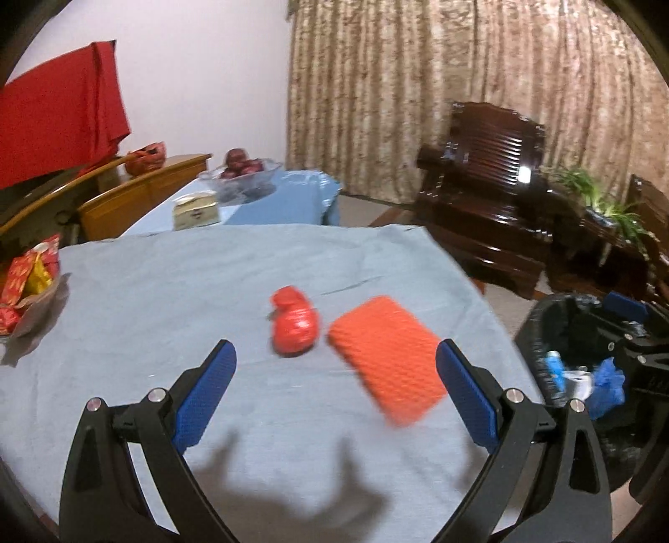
1. If the crumpled red wrapper stays put, which way does the bin at column 556, row 318 go to reach it, right or left?
Left
2. If the robot picked up the tissue box at column 196, row 209, which way would it have to carry it in the image to reach the crumpled red wrapper, down or up?
Down
3. In the photo, is the bin at column 556, row 318 right or left of the tissue box at column 196, row 209?
Right
4. Does the bin at column 556, row 318 appear to the left or to the right of the fruit bowl at column 242, row 171 in the frame?
Right
